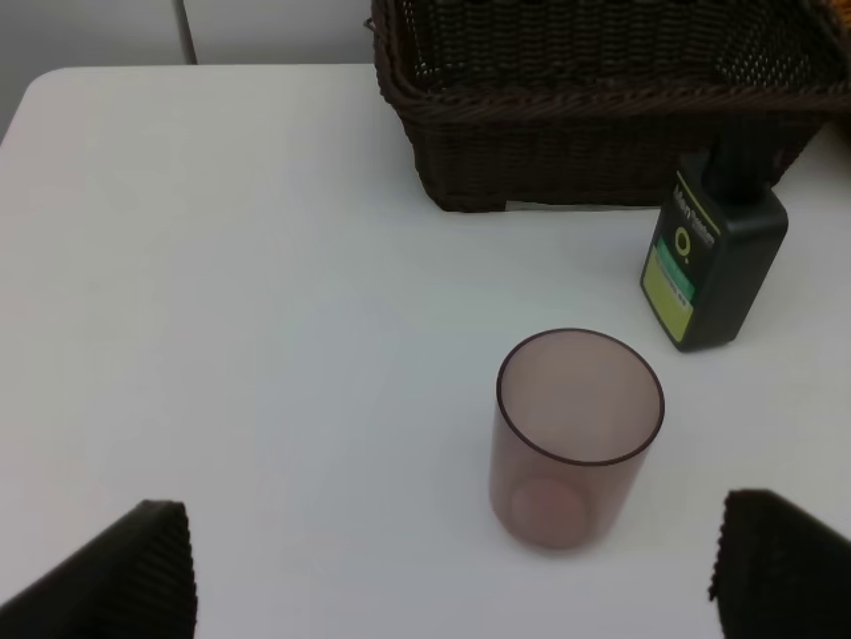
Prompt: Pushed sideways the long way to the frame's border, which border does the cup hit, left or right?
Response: left

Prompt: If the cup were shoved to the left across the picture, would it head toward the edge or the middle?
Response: the middle

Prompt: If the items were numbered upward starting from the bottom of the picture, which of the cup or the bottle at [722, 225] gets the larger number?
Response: the bottle

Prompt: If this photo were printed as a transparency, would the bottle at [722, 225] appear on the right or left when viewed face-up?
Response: right

